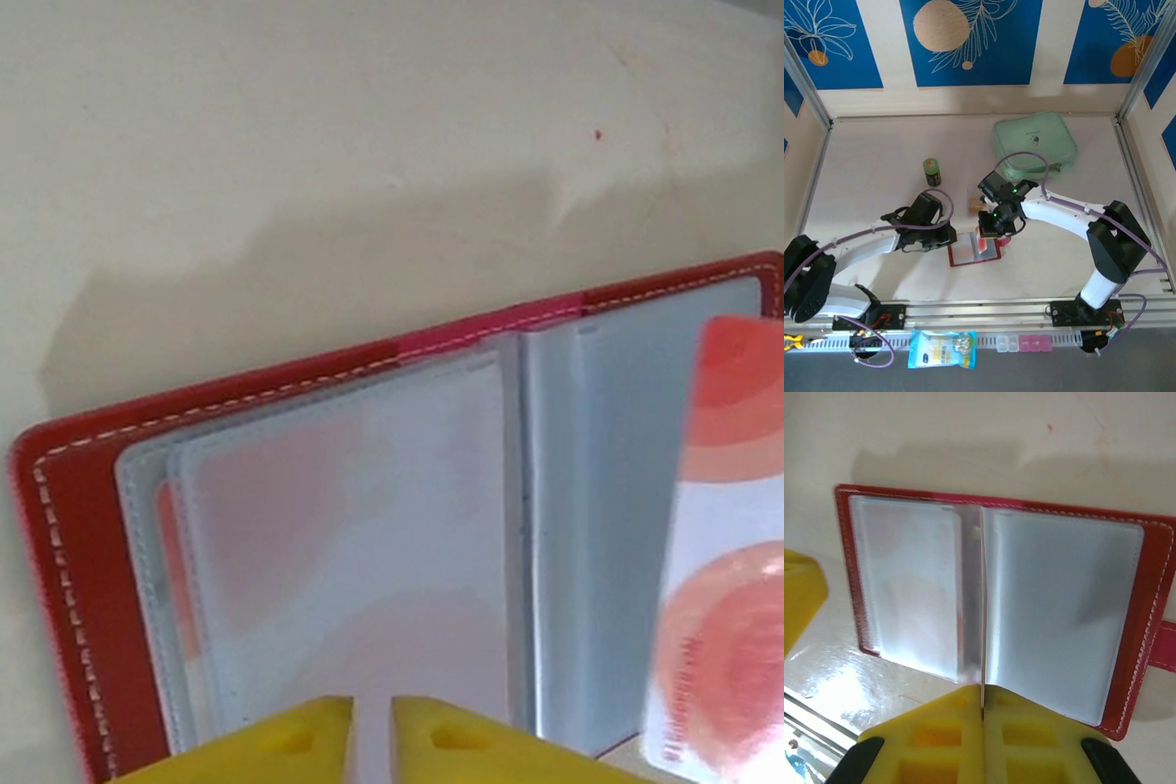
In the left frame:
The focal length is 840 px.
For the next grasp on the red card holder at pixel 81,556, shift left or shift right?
Left, as far as I can tell.
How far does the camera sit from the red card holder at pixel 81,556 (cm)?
It's about 11.0 cm away.
